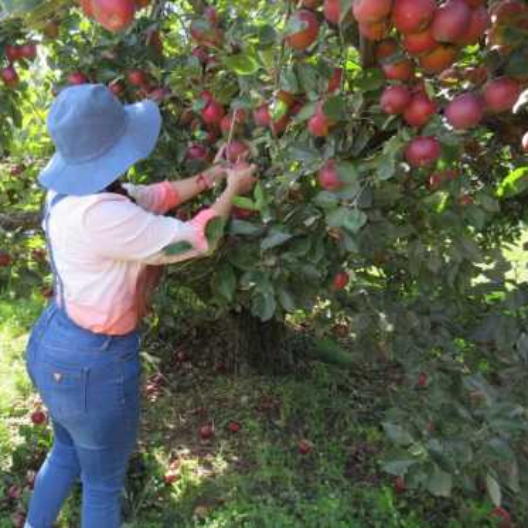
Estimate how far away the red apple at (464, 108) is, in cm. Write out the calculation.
Edges: (444, 111), (484, 111)
Actual size ≈ 6.6 cm
Size in the image = 484 - 444 = 40 px
Focal length ≈ 600 px
Depth = focal length × actual size / size in the image = 600 × 6.6 / 40 = 99.0 cm
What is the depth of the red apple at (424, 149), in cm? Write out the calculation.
Edges: (404, 151), (440, 151)
Actual size ≈ 6.0 cm
Size in the image = 440 - 404 = 36 px
Depth = focal length × actual size / size in the image = 600 × 6.0 / 36 = 100.0 cm
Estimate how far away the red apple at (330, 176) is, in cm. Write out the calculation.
Edges: (329, 160), (329, 190)
Actual size ≈ 5.5 cm
Size in the image = 190 - 160 = 30 px
Depth = focal length × actual size / size in the image = 600 × 5.5 / 30 = 110.0 cm
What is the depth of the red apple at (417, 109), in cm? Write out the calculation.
Edges: (429, 97), (408, 124)
Actual size ≈ 5.7 cm
Size in the image = √((429 - 408)² + (124 - 97)²) = 34 px
Depth = focal length × actual size / size in the image = 600 × 5.7 / 34 = 100.6 cm
